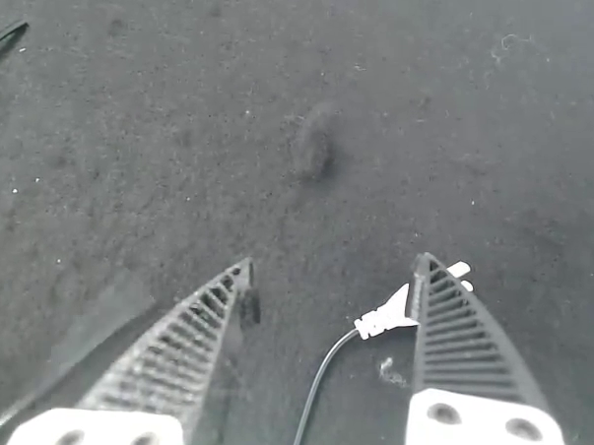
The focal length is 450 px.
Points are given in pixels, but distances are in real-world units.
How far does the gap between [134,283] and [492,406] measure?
0.16 meters

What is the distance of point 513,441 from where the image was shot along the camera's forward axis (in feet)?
0.25

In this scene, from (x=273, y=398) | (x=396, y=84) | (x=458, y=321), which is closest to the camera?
(x=458, y=321)

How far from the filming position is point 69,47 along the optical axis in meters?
0.25

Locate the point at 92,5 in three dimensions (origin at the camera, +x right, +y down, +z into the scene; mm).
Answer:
(-119, -126, 259)

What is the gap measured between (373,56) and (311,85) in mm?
40

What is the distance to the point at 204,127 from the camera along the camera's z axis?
9.05 inches

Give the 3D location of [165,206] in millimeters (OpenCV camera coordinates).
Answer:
(-63, -8, 213)

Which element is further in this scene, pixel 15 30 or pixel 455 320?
pixel 15 30

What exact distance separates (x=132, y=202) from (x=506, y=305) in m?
0.18

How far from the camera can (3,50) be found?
0.24 meters

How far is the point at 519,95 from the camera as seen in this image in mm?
241

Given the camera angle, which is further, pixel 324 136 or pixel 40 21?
pixel 40 21

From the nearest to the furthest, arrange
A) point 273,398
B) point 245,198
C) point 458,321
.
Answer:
point 458,321, point 273,398, point 245,198

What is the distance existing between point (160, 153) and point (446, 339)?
16.9cm

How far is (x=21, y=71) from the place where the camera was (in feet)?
0.79

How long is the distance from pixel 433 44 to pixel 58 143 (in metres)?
0.21

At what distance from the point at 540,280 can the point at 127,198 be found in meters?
0.20

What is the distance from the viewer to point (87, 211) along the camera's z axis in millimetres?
212

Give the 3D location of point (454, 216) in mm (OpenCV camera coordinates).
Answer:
(75, -3, 215)

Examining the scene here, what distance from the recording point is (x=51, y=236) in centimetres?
20.6

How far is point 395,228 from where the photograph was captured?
212 millimetres

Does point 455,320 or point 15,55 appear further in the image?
point 15,55
